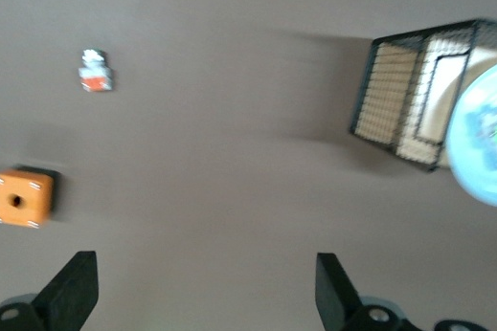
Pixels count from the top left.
Q1. Along the gripper's forward direction, how far do the fingertips have left to the plate near 489,138? Give it in cm.
A1. about 27.8 centimeters

Q2. For alignment with the plate near 489,138, what lateral step should the arm take? Give it in cm.
A2. right by 31.9 centimeters

